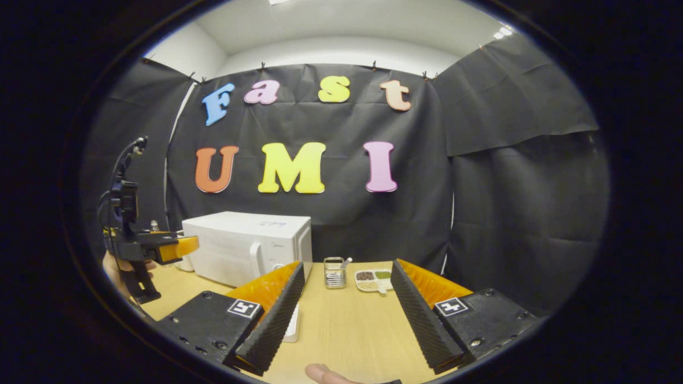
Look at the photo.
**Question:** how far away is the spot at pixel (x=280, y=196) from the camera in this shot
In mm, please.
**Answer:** 849 millimetres.

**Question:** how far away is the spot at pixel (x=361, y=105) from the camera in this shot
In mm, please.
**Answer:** 905 millimetres.

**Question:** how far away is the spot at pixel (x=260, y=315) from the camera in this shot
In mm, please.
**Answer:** 63 millimetres.

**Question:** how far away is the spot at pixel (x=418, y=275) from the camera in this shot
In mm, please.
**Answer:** 110 millimetres.

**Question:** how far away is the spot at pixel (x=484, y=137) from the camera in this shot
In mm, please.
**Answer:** 617 millimetres.

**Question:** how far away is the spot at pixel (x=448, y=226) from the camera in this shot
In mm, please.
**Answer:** 865 millimetres.

